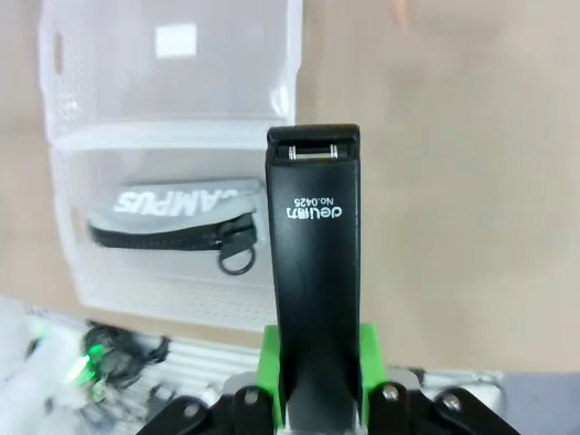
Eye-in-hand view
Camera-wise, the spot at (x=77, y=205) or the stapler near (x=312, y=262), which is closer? The stapler near (x=312, y=262).
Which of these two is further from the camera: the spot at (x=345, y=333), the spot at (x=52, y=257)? The spot at (x=52, y=257).
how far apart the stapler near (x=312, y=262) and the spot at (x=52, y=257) 23.4 in.
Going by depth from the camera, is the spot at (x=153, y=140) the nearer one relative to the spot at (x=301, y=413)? No.
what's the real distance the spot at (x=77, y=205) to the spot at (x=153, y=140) 6.4 in.
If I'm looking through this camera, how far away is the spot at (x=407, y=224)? 17.4 in.
